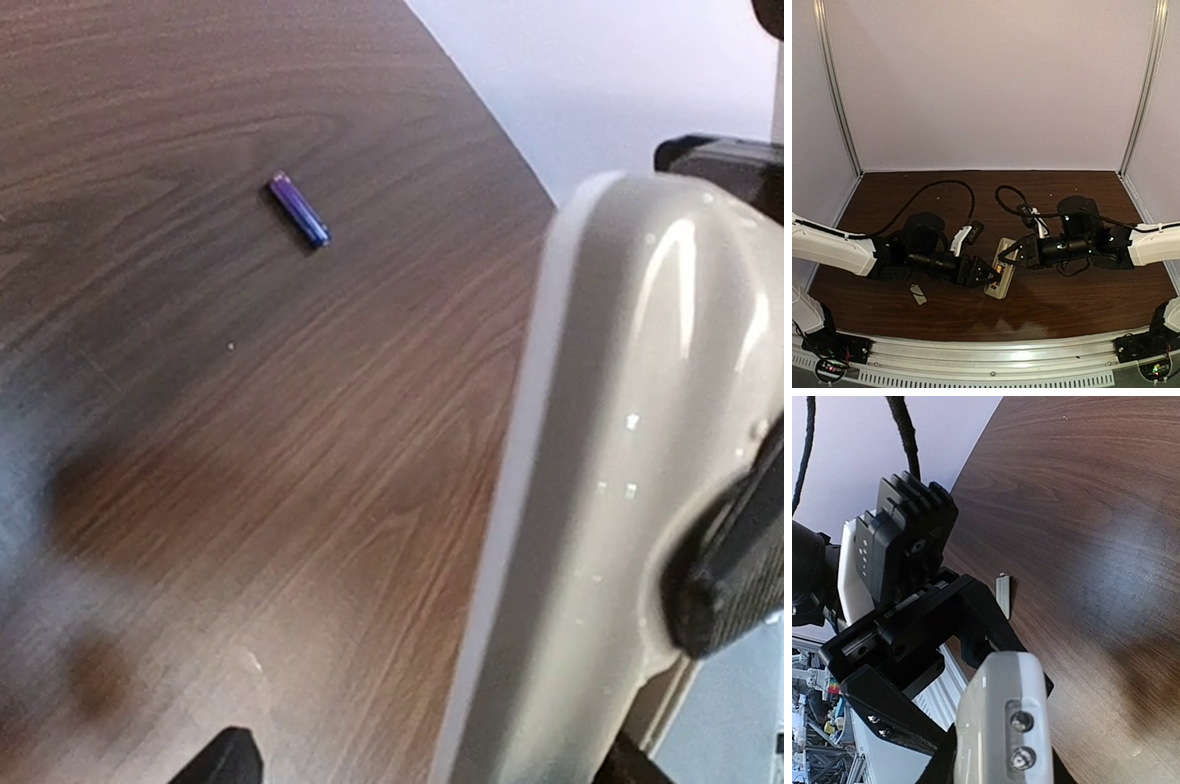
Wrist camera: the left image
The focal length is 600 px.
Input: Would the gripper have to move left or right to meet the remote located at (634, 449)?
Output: right
